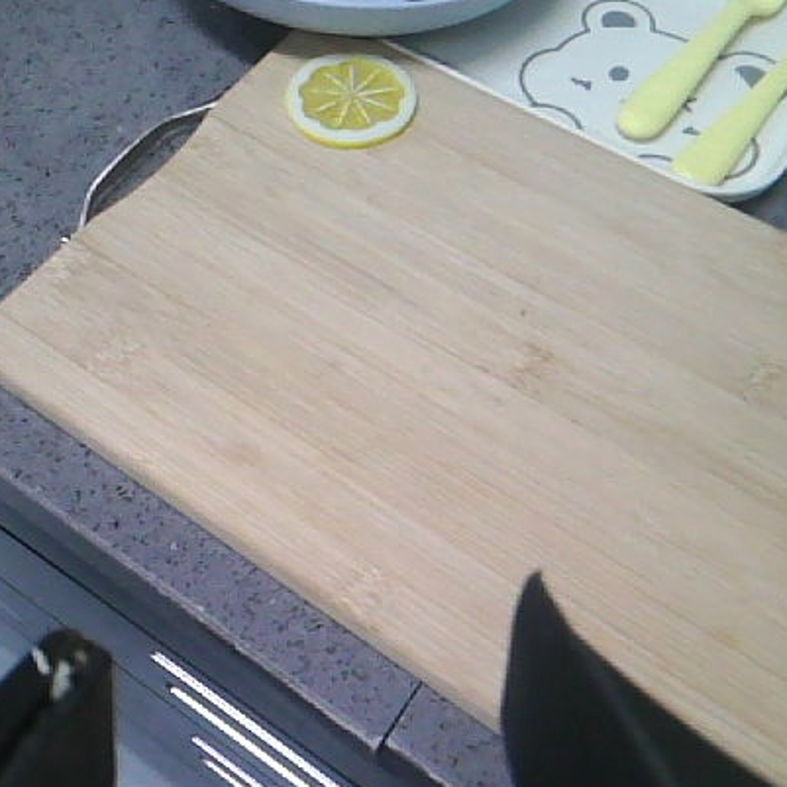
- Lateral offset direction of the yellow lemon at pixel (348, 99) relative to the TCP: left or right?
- Going by the photo, right.
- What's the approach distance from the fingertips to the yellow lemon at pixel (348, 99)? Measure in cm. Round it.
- Close to 36 cm.
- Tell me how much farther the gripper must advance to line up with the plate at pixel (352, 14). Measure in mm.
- About 368 mm, forward only.
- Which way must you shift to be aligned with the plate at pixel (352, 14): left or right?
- That's right.
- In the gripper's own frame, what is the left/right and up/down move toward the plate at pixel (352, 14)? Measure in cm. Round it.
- The gripper should go 3 cm to the right and 9 cm up.
